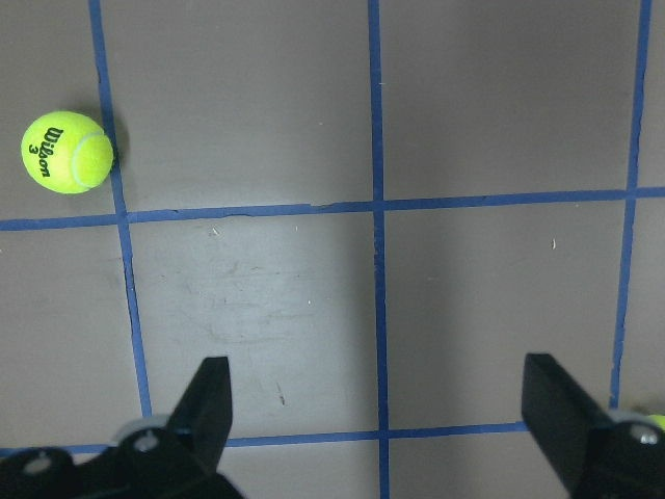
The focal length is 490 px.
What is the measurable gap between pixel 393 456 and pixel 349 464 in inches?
1.82

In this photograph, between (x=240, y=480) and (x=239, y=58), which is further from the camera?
(x=240, y=480)

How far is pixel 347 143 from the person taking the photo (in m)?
0.439

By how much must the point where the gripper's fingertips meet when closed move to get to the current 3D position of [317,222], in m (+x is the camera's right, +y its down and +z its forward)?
(-0.034, -0.062, 0.294)

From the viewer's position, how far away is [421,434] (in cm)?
50.2

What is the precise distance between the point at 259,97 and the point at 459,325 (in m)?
0.287

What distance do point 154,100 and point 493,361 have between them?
0.404 meters

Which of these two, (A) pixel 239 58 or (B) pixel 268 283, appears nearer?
(A) pixel 239 58

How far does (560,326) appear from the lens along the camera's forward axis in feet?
1.581

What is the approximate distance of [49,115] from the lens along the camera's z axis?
38.3 cm

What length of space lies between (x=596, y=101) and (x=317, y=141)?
10.04 inches

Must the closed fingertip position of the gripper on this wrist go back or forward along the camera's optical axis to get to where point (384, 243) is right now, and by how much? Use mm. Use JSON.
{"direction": "forward", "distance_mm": 300}

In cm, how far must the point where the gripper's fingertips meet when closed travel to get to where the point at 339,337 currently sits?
32.2

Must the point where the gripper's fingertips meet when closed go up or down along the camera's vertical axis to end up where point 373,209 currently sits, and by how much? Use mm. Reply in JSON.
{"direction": "up", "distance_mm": 74}

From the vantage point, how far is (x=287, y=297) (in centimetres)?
46.7

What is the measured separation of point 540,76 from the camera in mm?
432

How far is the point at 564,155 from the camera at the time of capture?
1.467 ft

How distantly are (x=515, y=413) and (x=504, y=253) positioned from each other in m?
0.171

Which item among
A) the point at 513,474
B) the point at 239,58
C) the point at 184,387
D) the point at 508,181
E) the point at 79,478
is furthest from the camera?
the point at 513,474

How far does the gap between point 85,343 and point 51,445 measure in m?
0.120

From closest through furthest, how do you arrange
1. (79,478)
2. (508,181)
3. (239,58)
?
1. (79,478)
2. (239,58)
3. (508,181)

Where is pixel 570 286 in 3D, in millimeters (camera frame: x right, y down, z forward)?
(224, 38, 474)

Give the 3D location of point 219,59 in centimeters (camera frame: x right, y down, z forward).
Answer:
(-10.5, -16.3, 42.1)

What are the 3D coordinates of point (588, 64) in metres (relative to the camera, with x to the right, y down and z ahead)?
(0.220, -0.163, 0.431)

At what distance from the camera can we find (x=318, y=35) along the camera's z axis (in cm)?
42.0

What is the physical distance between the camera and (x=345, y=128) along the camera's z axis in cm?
43.6

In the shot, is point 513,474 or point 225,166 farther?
point 513,474
